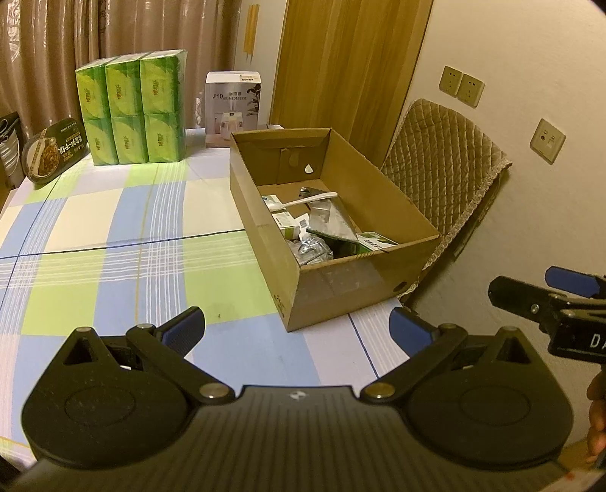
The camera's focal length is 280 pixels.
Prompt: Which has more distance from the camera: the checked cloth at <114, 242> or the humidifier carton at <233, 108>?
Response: The humidifier carton

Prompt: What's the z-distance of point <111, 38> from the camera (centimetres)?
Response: About 91.0 centimetres

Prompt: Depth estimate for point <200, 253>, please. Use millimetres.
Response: About 437 millimetres

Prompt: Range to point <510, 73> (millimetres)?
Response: About 499 millimetres

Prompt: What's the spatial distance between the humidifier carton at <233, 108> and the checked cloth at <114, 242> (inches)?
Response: About 16.2 inches

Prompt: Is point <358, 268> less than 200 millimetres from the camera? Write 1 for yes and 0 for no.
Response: 0

